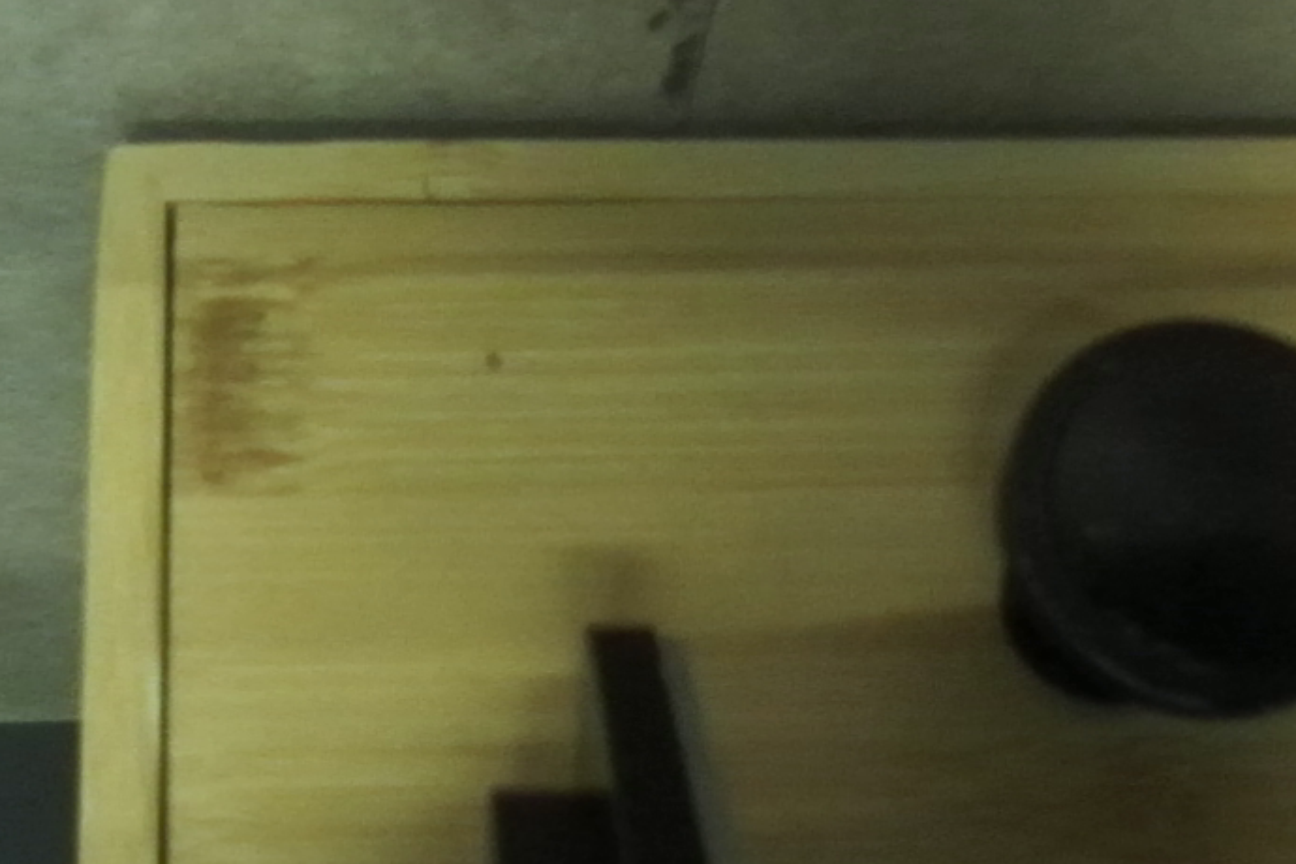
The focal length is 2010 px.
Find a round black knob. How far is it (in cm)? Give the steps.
Position in the image: (1208, 515)
Edges: (1208, 322), (1208, 718)
Apparent size = 718 − 322 = 396 px
Real size ≈ 3.1 cm
Depth = focal length × real size / apparent size = 2010 × 3.1 / 396 = 15.7 cm
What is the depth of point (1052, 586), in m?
0.15
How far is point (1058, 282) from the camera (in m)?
0.17
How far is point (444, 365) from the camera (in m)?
0.17
